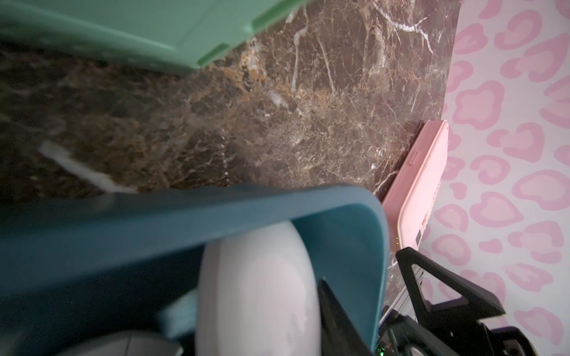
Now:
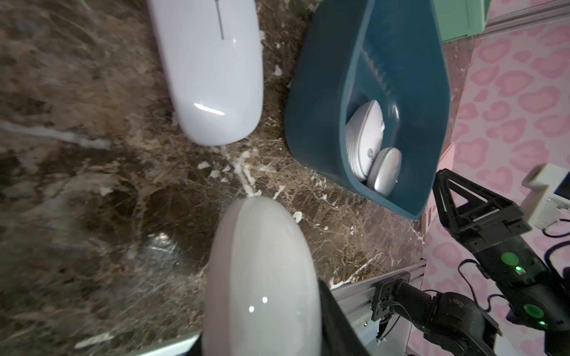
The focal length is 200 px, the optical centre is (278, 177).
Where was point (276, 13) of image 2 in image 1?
out of view
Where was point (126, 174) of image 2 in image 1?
out of view
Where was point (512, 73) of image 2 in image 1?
out of view
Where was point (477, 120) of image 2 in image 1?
[485, 52]
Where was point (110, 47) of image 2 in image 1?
out of view
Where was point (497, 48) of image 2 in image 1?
out of view
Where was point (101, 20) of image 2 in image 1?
out of view
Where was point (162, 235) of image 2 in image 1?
out of view
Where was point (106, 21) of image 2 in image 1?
out of view
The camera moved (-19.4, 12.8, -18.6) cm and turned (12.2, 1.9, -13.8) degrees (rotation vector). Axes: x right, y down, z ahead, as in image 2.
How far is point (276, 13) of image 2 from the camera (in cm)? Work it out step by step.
In image 1: out of view, so can't triangulate
Estimated depth ~ 14.8 cm
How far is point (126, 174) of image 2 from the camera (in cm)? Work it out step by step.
In image 1: out of view, so can't triangulate
Estimated depth ~ 10.5 cm
